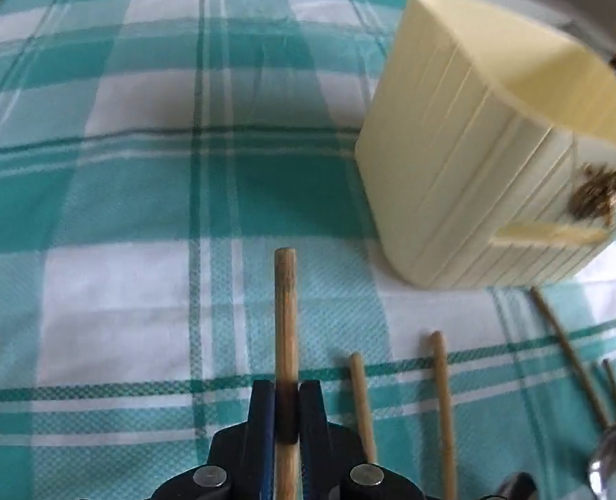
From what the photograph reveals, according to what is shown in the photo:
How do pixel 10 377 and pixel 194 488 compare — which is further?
pixel 10 377

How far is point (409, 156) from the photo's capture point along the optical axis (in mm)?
210

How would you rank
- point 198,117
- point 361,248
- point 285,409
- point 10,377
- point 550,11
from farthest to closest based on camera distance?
1. point 550,11
2. point 198,117
3. point 361,248
4. point 10,377
5. point 285,409

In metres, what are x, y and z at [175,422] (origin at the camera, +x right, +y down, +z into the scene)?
(-0.059, 0.076, 0.170)

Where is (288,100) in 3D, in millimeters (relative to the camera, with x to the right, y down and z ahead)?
(-14, -114, 309)

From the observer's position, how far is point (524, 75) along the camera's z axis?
245 mm

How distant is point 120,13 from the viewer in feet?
1.180

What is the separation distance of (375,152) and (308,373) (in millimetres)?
137

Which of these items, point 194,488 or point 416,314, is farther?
point 416,314

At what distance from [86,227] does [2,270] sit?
0.056m

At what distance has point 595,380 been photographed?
0.225 metres

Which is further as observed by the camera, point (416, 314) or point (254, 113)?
point (254, 113)

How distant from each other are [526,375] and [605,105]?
0.188 meters

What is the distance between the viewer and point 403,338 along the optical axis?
0.215 metres

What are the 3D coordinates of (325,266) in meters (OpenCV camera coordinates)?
(0.010, 0.009, 0.230)

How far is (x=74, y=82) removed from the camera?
286 millimetres

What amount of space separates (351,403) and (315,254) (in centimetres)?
8.4

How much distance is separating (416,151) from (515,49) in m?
0.122

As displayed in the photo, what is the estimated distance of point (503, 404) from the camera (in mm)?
204

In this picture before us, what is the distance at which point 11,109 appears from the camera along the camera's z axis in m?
0.260

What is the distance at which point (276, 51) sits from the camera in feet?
1.150

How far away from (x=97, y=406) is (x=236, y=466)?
0.408 feet

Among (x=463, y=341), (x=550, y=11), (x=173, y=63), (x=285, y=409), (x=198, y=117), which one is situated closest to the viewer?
(x=285, y=409)
